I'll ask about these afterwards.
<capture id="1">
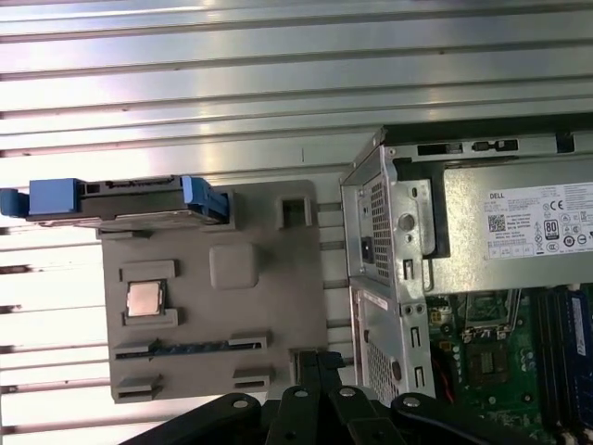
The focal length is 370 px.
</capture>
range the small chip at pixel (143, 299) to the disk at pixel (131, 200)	0.165 m
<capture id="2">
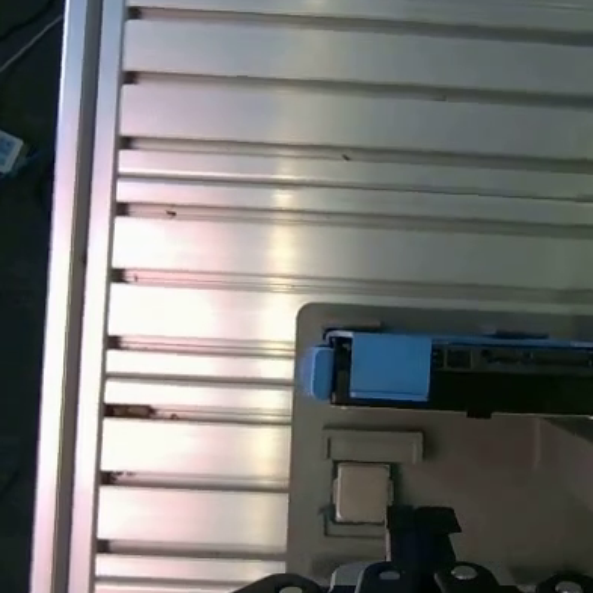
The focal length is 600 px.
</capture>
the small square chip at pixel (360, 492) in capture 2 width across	0.033 m
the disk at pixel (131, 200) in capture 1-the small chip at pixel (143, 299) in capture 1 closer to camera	the disk
